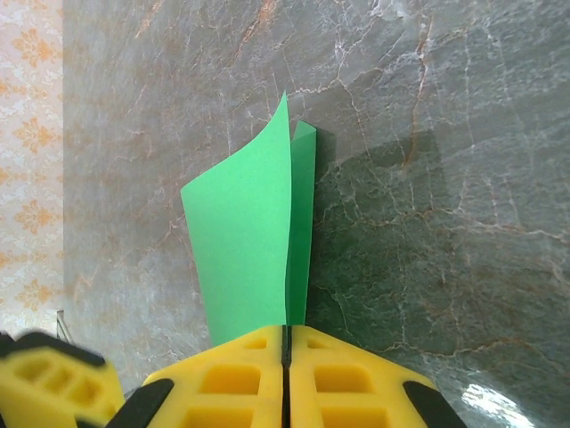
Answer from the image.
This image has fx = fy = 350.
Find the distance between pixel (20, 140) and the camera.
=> 22.2 inches.
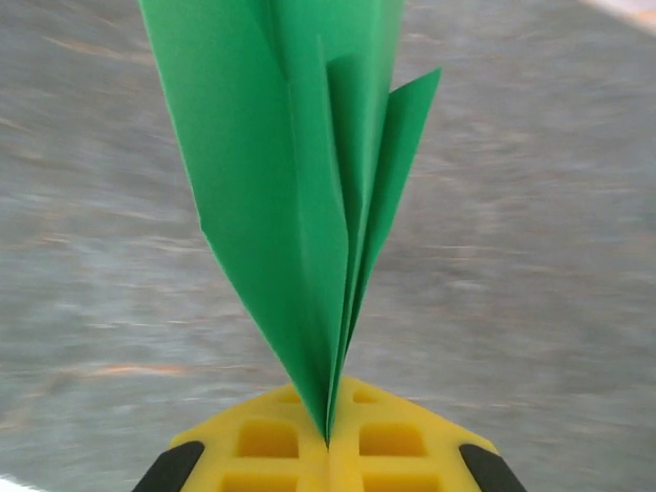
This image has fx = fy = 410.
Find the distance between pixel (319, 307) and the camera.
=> 2.9 inches.
